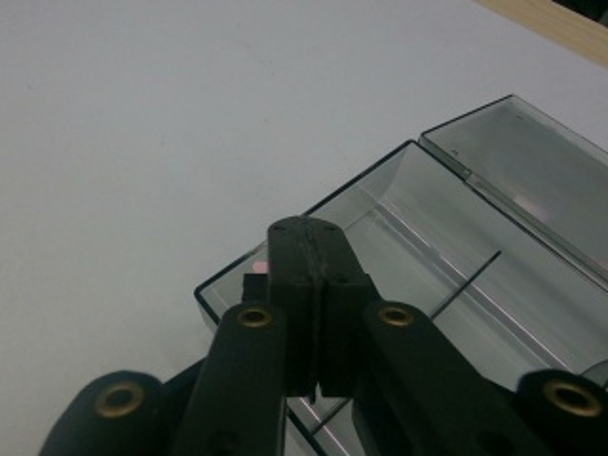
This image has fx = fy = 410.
<question>What distance is the spot at 392,183 from the camera at? No need to be exact. Answer in a sentence.</question>
<answer>I'd say 22 centimetres.</answer>
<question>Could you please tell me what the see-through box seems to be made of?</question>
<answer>Clear plastic</answer>
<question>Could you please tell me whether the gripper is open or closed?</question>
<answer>The gripper looks closed, with its fingers together.</answer>
<question>Is the spot at 401,265 in front of the spot at 67,25, as seen from the camera?</question>
<answer>Yes</answer>
<question>the spot at 390,57 or the lid at pixel 548,181 nearer to camera
Answer in a sentence.</question>
<answer>The lid at pixel 548,181 is closer.</answer>
<question>nearer the camera? the spot at 14,48 or the spot at 584,312
Answer in a sentence.</question>
<answer>Pretty sure it's the spot at 584,312.</answer>
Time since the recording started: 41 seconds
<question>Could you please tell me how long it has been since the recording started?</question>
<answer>It has been 41 seconds since the recording started.</answer>
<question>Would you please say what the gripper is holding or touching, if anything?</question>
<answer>Nothing that can be clearly seen</answer>
